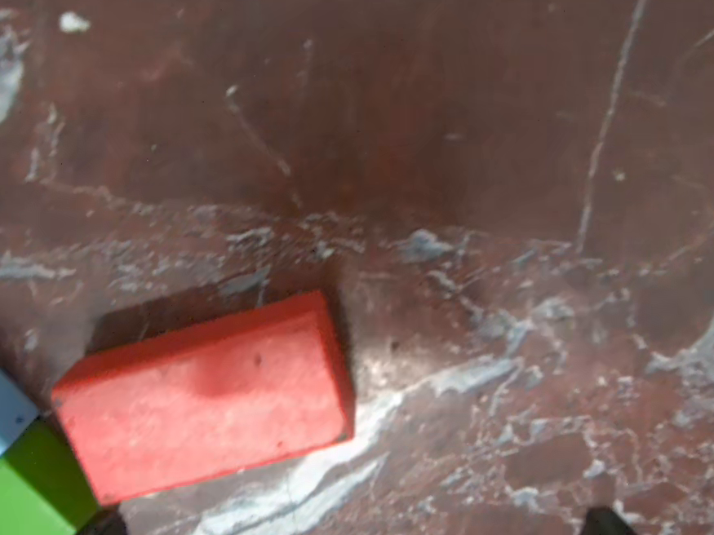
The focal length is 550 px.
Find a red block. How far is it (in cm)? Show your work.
Location: (192, 405)
Endpoints: (69, 440), (344, 362)
Size in pixels = sqrt((344 - 69)^2 + (440 - 362)^2) = 286 px
Real size ≈ 6.3 cm
Depth = focal length * real size / size in pixels = 550 * 6.3 / 286 = 12.1 cm
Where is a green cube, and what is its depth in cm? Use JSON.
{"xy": [2, 528], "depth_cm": 12.7}
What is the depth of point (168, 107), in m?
0.118
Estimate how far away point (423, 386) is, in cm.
13.3
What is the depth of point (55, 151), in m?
0.121
